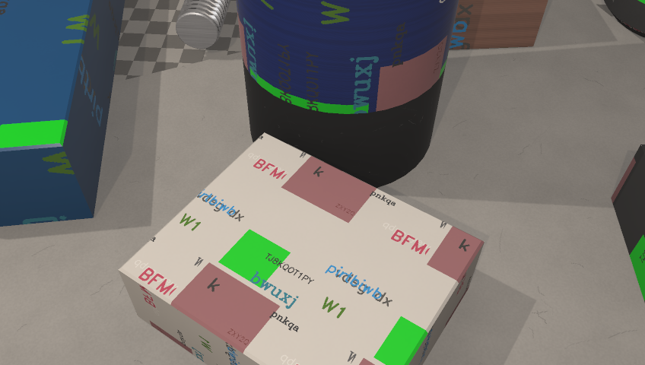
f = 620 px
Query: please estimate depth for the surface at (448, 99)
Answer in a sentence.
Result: I'd estimate 27.1 cm.
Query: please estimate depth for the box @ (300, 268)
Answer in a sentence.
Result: I'd estimate 17.9 cm.
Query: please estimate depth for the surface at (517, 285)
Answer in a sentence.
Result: I'd estimate 20.9 cm.
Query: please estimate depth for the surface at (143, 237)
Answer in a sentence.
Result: I'd estimate 22.0 cm.
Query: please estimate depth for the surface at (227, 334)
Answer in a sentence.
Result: I'd estimate 16.5 cm.
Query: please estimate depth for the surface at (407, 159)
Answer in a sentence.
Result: I'd estimate 23.4 cm.
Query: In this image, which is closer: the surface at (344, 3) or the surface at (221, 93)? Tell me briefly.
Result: Should be the surface at (344, 3).
